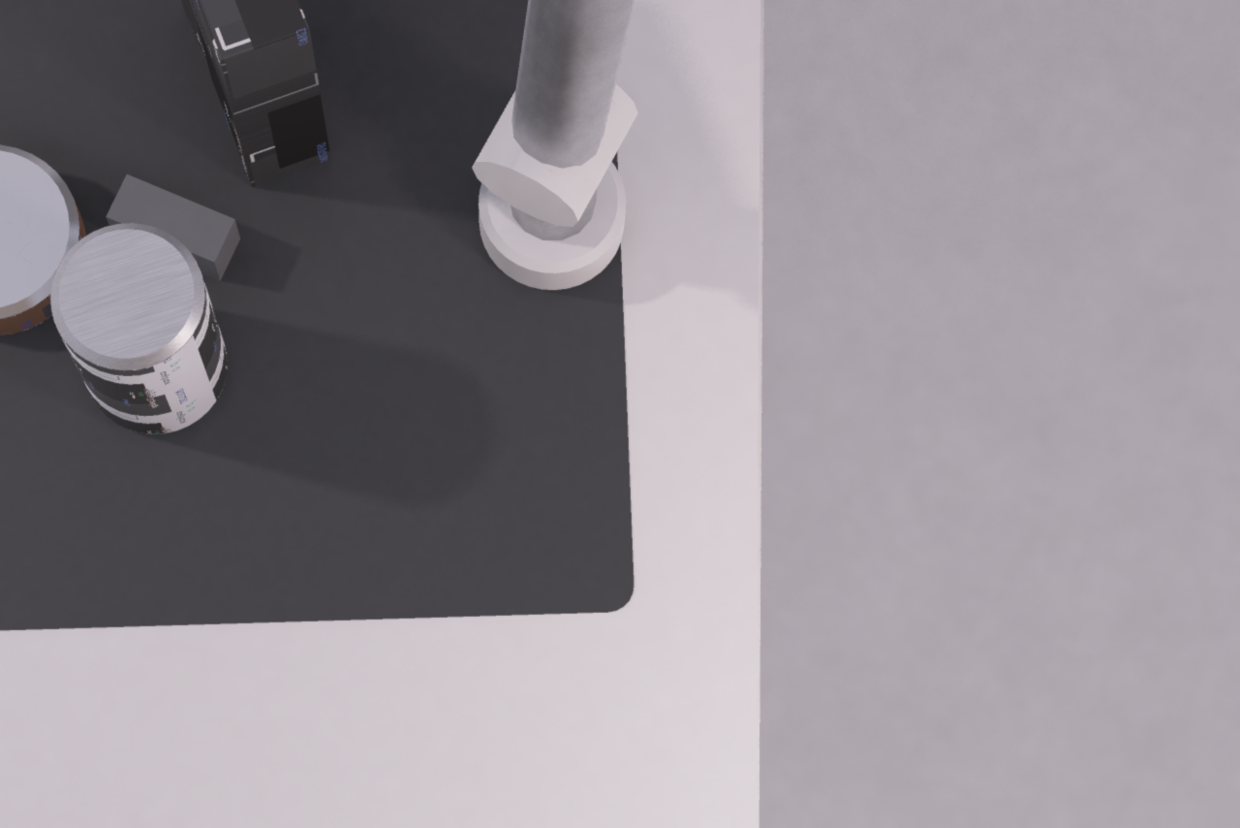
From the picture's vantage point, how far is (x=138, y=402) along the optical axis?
139.6 centimetres

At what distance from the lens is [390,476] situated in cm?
145.6

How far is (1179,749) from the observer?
213.0 cm

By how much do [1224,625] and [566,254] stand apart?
85.8 cm

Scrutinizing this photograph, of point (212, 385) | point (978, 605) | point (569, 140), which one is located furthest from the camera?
point (978, 605)

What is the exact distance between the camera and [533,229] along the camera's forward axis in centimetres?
144.1

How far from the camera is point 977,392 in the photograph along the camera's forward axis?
86.13 inches

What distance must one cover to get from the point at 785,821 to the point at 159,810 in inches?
30.31

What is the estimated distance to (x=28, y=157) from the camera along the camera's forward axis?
1453mm

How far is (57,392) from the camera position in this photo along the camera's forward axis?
1.460 metres

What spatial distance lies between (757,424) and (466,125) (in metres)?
0.201

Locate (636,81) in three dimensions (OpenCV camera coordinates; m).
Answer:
(0.008, -0.160, 1.509)

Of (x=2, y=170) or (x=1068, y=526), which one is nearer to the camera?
(x=2, y=170)

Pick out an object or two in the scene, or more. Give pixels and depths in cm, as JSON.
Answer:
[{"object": "can", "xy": [139, 328], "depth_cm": 134.3}]

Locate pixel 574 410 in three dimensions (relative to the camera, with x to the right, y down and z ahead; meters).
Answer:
(-0.021, -0.002, 1.467)

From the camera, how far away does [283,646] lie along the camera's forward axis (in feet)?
4.708

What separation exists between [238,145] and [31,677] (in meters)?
0.263

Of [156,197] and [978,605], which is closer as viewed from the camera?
[156,197]
